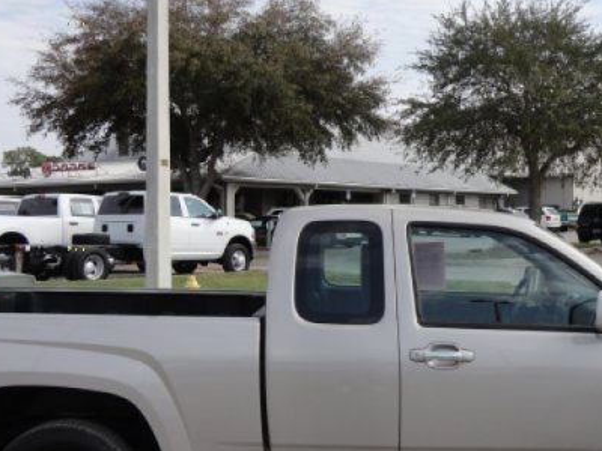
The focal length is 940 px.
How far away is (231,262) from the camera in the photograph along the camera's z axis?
79.1 ft

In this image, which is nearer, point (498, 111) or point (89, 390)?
point (89, 390)

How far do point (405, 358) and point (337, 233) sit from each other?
75 centimetres

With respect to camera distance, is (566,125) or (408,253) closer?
(408,253)

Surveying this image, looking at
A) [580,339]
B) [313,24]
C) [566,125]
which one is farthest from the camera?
[313,24]

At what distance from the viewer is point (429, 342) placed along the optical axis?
176 inches

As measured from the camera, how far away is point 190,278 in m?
18.6

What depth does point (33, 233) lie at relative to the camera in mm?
23629

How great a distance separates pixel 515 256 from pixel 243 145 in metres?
31.3

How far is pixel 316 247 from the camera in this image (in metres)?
4.79

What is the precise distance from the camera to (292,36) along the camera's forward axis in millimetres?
34709

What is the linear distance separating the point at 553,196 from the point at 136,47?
47.5 m

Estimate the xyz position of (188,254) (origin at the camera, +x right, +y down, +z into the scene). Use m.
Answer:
(-2.68, 0.69, 22.88)

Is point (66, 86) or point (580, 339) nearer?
point (580, 339)

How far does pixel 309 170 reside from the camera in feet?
145

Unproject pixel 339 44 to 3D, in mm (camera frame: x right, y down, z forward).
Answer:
(1476, -6980, 35744)

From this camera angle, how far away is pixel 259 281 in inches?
723

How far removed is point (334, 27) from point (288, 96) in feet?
15.1

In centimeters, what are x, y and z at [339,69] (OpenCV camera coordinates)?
(147, -596, 3558)

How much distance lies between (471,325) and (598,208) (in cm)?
3414

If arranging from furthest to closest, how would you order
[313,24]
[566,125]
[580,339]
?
[313,24]
[566,125]
[580,339]

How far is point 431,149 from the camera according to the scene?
33.3m

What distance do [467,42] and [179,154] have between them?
39.6 ft
